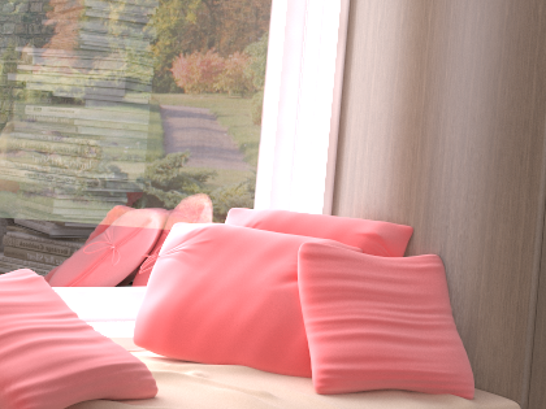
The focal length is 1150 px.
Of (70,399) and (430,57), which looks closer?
(70,399)

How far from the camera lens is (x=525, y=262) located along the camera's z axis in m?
2.36

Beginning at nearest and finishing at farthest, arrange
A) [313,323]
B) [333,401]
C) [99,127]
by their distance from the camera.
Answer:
[333,401]
[313,323]
[99,127]

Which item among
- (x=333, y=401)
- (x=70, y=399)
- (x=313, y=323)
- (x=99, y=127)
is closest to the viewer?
(x=70, y=399)

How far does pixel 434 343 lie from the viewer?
2.34 meters

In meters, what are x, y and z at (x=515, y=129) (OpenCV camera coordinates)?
(0.49, -0.16, 2.39)

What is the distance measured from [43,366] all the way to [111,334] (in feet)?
2.14

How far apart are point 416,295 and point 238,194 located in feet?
1.86

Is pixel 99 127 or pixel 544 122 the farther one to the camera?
pixel 99 127

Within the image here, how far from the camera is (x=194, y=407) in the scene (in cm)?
202

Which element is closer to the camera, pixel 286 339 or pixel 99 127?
pixel 286 339

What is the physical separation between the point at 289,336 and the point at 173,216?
48 centimetres

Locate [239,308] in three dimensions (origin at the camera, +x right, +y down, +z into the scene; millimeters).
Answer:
(-68, 211, 2363)

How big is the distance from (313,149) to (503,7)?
0.62m

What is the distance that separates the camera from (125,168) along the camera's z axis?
2566mm

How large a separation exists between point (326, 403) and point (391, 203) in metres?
0.67

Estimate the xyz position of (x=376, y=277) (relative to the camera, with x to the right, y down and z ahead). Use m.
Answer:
(0.21, 0.15, 2.40)

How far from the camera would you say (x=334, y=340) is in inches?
89.5

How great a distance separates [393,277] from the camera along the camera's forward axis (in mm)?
2422

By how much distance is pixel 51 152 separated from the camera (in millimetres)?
2444

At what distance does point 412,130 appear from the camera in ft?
8.56

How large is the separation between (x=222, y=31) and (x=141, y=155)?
14.3 inches

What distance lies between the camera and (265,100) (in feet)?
9.18
